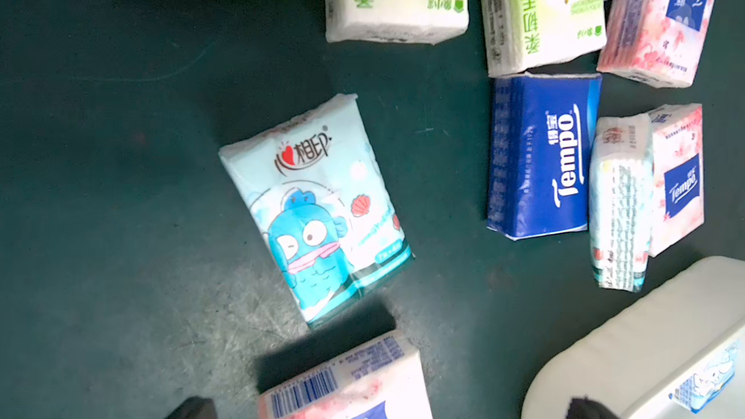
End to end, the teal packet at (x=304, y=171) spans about 6.8 cm.
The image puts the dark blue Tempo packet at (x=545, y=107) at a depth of 17.5 cm.
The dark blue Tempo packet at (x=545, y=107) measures 4.7 cm across.
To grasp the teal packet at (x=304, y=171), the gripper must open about 4.8 cm.
